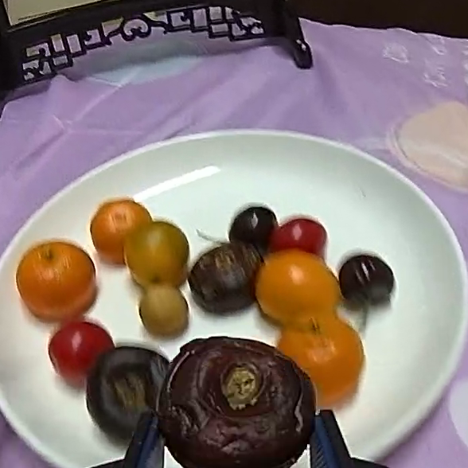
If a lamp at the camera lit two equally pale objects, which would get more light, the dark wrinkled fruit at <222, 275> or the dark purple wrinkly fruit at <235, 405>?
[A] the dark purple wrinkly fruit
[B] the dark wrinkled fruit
[A]
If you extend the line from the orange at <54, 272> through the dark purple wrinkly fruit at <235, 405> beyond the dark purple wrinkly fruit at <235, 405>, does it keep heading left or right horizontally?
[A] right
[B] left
[A]
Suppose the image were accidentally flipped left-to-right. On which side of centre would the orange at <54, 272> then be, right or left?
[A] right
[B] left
[A]
